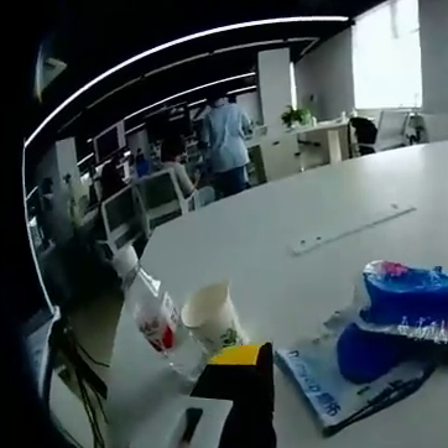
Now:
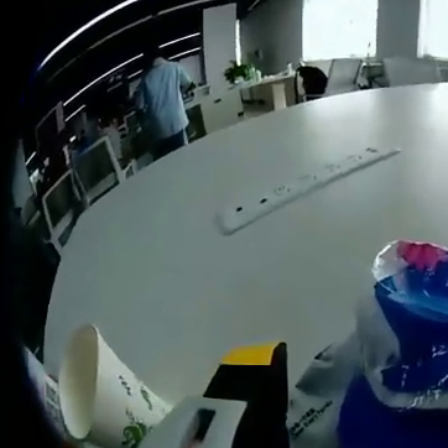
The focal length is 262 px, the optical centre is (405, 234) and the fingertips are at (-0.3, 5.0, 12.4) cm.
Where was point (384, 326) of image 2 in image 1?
[365, 292]
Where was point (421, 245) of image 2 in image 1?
[395, 263]
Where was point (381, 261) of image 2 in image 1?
[371, 267]
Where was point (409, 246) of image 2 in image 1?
[389, 264]
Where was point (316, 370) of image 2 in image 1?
[334, 318]
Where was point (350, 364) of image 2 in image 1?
[351, 317]
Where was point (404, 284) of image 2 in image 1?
[382, 279]
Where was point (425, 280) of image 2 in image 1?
[393, 279]
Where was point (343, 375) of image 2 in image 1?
[345, 322]
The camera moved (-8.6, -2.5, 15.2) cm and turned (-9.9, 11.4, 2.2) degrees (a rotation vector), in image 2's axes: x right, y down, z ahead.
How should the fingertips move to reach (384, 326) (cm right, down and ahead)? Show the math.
Same point in image 1: (365, 292)
Lens distortion: small
Corrected for the turn = (365, 292) rotated by (9.9, -11.4, -2.2) degrees = (312, 250)
Disparity in y = 250 − 326 = -76 px
Pixels from centre = 250 − 234 = 16 px
Depth = (focal length × move down − pixels from centre × move ahead) ÷ disparity = (262 × (-2.5) − 16 × 15.2) ÷ (-76) = (-655 − 243.2) ÷ (-76) = -898.2 ÷ (-76) = 11.8 cm
Right of the camera ≈ -1.0 cm
Down from the camera ≈ 4.4 cm
From the fingertips = (right, down, depth) − fingertips = (-1.0, 4.4, 11.8) − (-0.3, 5.0, 12.4) = (-0.7, -0.6, -0.6) cm
Between the fingers? yes
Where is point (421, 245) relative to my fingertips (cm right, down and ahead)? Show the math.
Same point in image 1: (395, 263)
Lens distortion: small
Corrected for the turn = (395, 263) rotated by (9.9, -11.4, -2.2) degrees = (342, 219)
Disparity in x = 342 − 421 = -79 px
Pixels from centre = 342 − 405 = -63 px
Depth = (focal length × move right − pixels from centre × move ahead) ÷ disparity = (262 × (-8.6) − (-63) × 15.2) ÷ (-79) = (-2253.2 − (-957.6)) ÷ (-79) = -1295.6 ÷ (-79) = 16.4 cm
Right of the camera = (x − centre x) × depth ÷ focal length = (421 − 405) × 16.4 ÷ 262 = 1.0 cm
Down from the camera = (y − centre y) × depth ÷ focal length = (245 − 234) × 16.4 ÷ 262 = 0.7 cm
From the fingertips = (right, down, depth) − fingertips = (1.0, 0.7, 16.4) − (-0.3, 5.0, 12.4) = (1.3, -4.3, 4.0) cm
Between the fingers? no
